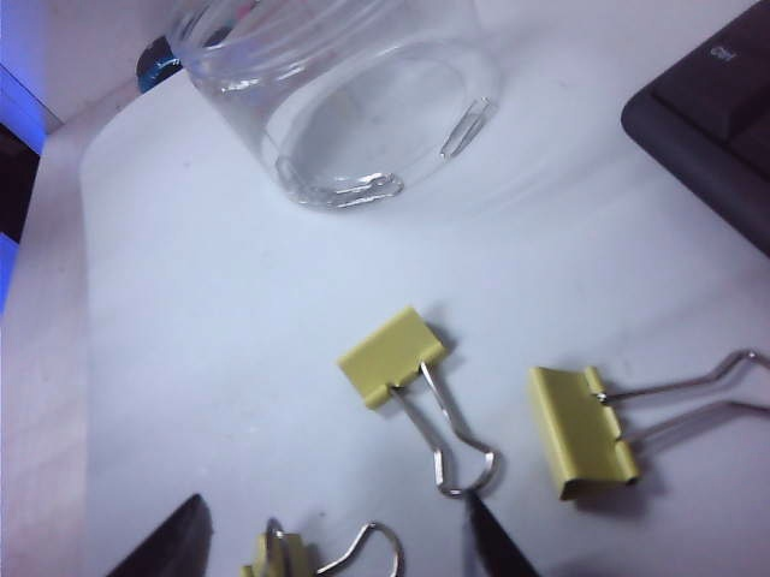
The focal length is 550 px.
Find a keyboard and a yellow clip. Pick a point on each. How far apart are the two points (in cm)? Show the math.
Keyboard: pixel (702, 117), depth ≈ 13.4 cm
Yellow clip: pixel (586, 451), depth ≈ 10.8 cm
Difference across the image ≈ 8.2 cm
Depth difference = 13.4 - 10.8 = 2.6 cm
Straight-line distance = sqrt(difference across the image^2 + depth difference^2) = sqrt(8.2^2 + 2.6^2) = 8.6 cm
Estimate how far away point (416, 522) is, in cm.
12.3
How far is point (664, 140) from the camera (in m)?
0.140
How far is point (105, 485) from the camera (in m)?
0.169
